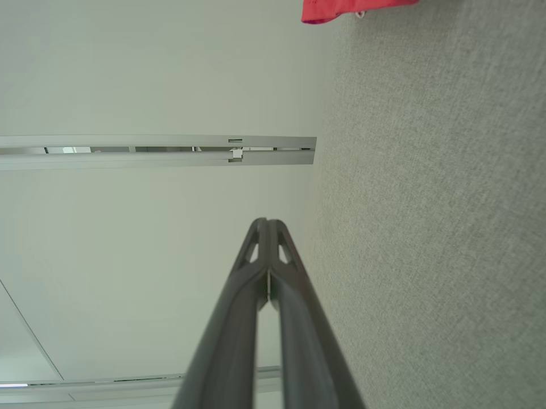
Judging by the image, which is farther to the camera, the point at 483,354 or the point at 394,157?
the point at 394,157

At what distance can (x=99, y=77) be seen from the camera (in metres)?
0.50

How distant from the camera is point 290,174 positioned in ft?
2.27

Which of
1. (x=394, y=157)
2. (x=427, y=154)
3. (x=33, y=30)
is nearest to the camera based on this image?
(x=427, y=154)

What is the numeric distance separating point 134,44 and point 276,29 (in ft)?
0.86

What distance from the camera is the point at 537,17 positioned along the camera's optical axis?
0.11m

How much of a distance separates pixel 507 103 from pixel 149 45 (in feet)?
1.79

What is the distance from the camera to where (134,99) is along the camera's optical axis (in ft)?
1.74

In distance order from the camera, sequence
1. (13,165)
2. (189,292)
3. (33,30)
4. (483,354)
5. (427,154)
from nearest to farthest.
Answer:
1. (483,354)
2. (427,154)
3. (33,30)
4. (13,165)
5. (189,292)

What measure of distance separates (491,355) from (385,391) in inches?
4.82

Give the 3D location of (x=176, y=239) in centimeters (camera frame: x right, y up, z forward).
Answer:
(-24.4, -8.8, 69.7)

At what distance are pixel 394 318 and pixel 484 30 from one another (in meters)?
0.19

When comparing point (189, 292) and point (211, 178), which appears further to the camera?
point (189, 292)

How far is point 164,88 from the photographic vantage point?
20.98 inches

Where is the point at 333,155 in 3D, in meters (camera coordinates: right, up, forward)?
(0.068, 0.056, 0.325)

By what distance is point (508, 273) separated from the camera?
0.13 meters

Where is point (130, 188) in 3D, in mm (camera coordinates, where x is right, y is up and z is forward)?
(-322, 37, 616)

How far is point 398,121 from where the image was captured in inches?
7.94

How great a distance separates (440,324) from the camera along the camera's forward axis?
0.17 m

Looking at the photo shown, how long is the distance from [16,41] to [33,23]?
0.151ft

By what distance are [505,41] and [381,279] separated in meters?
0.17

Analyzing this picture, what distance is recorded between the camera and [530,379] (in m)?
0.12

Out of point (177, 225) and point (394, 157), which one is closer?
point (394, 157)
